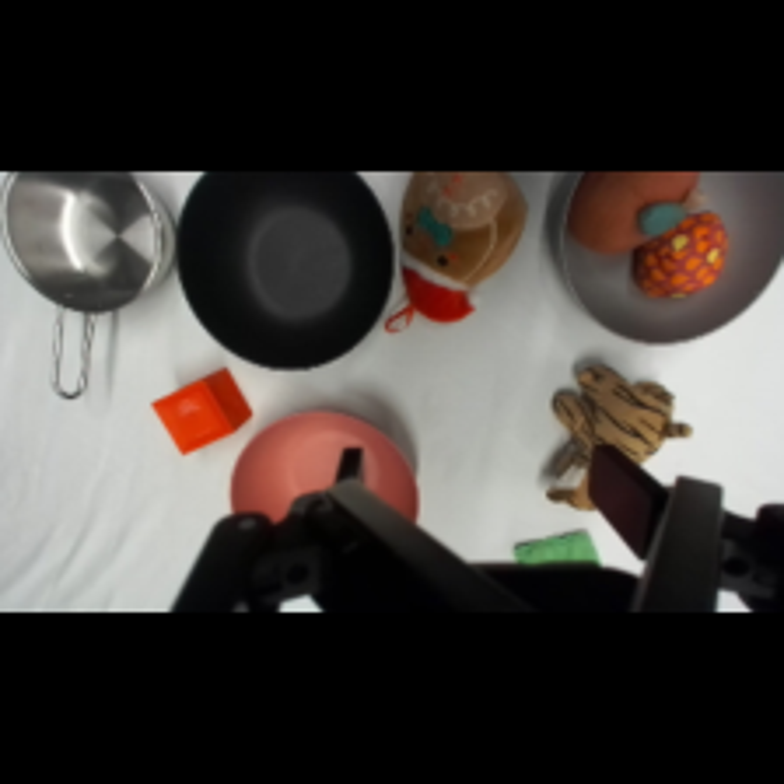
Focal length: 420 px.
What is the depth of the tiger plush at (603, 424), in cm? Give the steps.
True span ≈ 13.2 cm
Endpoints: (546, 470), (656, 384)
Apparent span = sqrt((656 - 546)^2 + (470 - 384)^2) = 140 px
Distance = focal length * true span / apparent span = 420 * 13.2 / 140 = 39.6 cm
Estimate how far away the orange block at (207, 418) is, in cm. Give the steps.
True span ≈ 5.7 cm
Endpoints: (190, 383), (218, 439)
Apparent span = sqrt((218 - 190)^2 + (439 - 383)^2) = 63 px
Distance = focal length * true span / apparent span = 420 * 5.7 / 63 = 38.0 cm
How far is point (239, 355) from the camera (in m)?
0.363
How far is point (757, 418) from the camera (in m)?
0.425
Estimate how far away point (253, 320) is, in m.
0.397
